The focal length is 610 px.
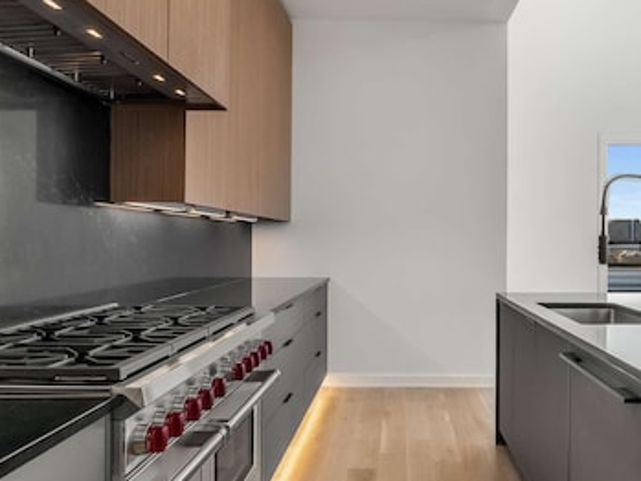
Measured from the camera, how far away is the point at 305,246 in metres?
4.67

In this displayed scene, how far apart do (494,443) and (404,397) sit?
1114 millimetres

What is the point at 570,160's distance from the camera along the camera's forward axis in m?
5.53

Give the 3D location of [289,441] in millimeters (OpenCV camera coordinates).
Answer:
(-139, 965, 2959)

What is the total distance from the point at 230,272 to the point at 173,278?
105cm

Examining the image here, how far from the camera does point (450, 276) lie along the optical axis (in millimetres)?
4513

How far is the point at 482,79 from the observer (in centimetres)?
447

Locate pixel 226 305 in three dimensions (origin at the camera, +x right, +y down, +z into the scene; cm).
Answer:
(-37, 27, 258)

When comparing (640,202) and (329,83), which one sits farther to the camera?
(640,202)

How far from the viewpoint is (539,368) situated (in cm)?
225

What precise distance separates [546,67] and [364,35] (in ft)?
6.72

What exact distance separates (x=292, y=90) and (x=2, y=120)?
299cm

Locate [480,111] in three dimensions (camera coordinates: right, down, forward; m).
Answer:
(1.20, -0.97, 4.48)

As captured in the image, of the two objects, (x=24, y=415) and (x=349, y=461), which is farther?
(x=349, y=461)

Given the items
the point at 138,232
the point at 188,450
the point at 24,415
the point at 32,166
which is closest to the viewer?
the point at 24,415

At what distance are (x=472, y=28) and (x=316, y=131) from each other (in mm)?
1394

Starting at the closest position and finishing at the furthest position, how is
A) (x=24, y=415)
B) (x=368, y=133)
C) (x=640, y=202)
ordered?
(x=24, y=415)
(x=368, y=133)
(x=640, y=202)

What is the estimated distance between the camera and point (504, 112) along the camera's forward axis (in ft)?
14.6

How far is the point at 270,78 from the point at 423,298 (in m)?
1.91

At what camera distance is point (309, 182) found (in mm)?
4678

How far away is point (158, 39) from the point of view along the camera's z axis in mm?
1706

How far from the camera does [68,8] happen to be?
1426 mm

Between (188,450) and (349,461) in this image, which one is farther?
(349,461)
